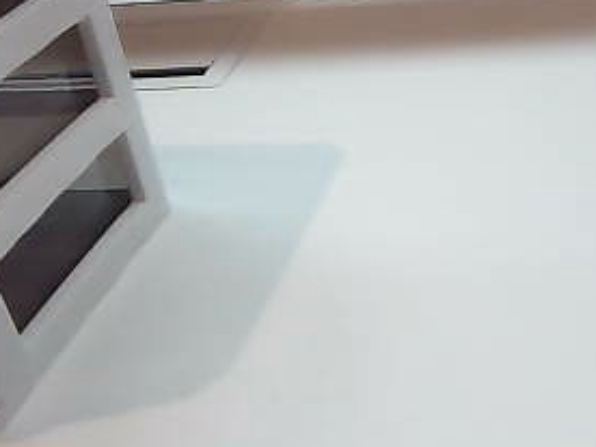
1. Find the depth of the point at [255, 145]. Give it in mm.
502 millimeters.
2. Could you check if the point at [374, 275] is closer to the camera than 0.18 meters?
No.
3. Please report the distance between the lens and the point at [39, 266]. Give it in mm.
381 millimeters.
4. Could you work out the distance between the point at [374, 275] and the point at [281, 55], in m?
0.254 meters.
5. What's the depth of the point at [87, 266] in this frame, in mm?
403 millimeters.
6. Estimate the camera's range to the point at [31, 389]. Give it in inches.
14.2 inches.
